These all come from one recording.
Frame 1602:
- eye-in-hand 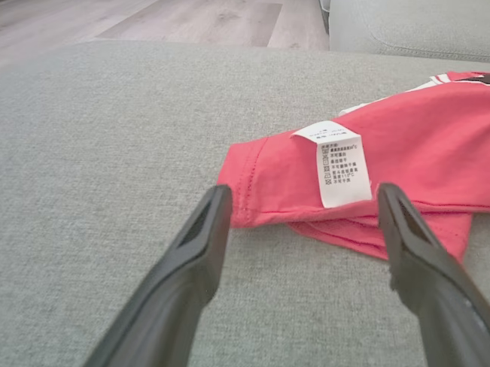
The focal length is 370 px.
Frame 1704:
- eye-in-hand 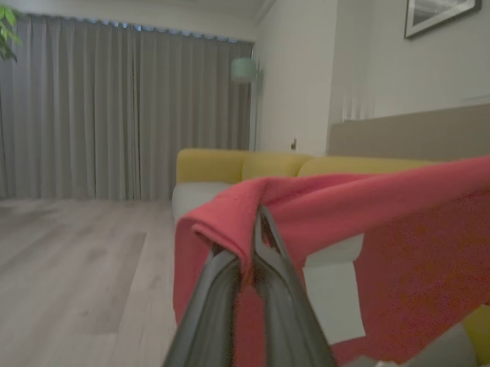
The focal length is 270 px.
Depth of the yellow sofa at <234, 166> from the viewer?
approx. 105.9 inches
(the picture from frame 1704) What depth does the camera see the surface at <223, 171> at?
approx. 105.9 inches
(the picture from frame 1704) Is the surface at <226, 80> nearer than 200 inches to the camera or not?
yep
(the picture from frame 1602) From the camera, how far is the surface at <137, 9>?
approx. 78.3 inches
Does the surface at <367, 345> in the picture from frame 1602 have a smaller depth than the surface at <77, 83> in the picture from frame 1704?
yep
